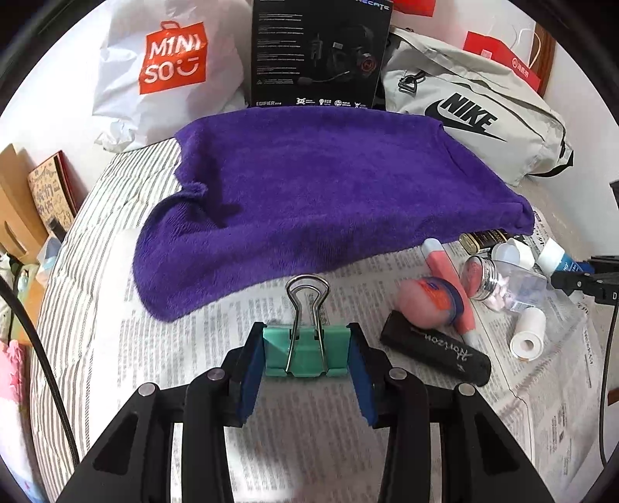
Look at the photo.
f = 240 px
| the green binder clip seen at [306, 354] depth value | 107 mm. |
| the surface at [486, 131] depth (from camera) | 250 mm. |
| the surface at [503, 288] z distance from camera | 131 mm. |
